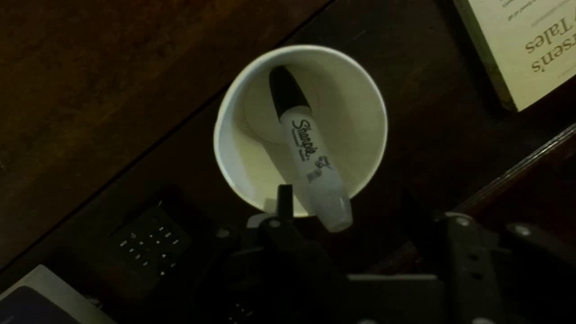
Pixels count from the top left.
Operator: distance camera the surface at (x=559, y=83)
Give it in meters.
Robot: 0.272 meters
Operator: Estimate the distance from the camera to the marker at (x=311, y=148). Give it in meters.
Robot: 0.192 meters
Operator: From the camera, how far is the cup at (x=362, y=110), in meters?
Robot: 0.199 meters
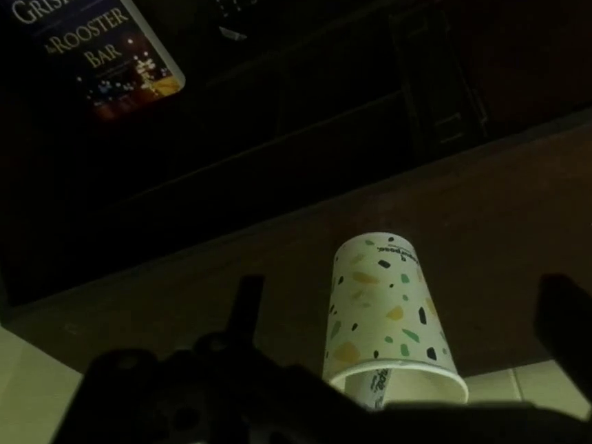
Operator: distance camera the cup at (x=386, y=303)
Give it in meters.
Robot: 0.296 meters
Operator: Estimate the distance from the camera to the marker at (x=372, y=388). Give it in meters.
Robot: 0.313 meters
Operator: From the camera, how far is the surface at (x=326, y=236), in meters?
Robot: 0.357 meters
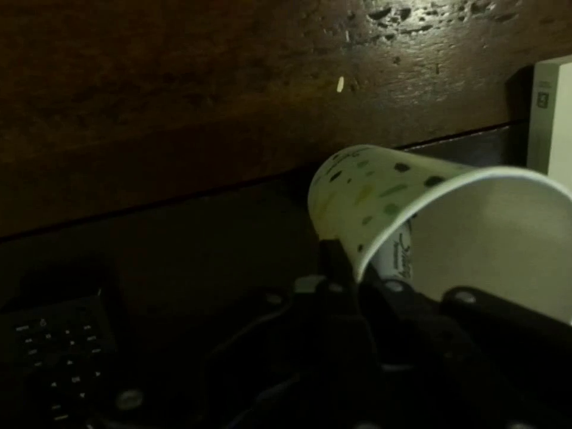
Operator: distance camera the black remote at (x=64, y=351)
Give it in meters.
Robot: 0.235 meters
Operator: Estimate the distance from the camera to the marker at (x=395, y=256). Give it in meters.
Robot: 0.196 meters
Operator: From the camera, how far is the surface at (x=528, y=319), in meters?
Robot: 0.114 meters
